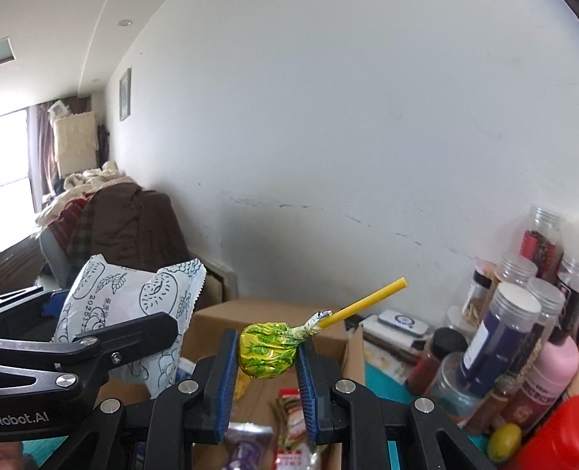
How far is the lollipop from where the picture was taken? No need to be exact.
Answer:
9 cm
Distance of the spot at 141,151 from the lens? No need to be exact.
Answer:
132 cm
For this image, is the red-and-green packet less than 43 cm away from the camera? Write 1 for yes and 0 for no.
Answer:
1
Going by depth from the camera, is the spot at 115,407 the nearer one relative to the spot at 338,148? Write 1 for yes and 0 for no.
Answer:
1
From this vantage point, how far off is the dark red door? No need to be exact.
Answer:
I'd need a view that shows the dark red door, and this one doesn't.
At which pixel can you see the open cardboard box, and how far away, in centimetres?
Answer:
351,359, 28 cm
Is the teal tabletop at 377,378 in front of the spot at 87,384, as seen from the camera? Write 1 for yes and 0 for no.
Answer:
0
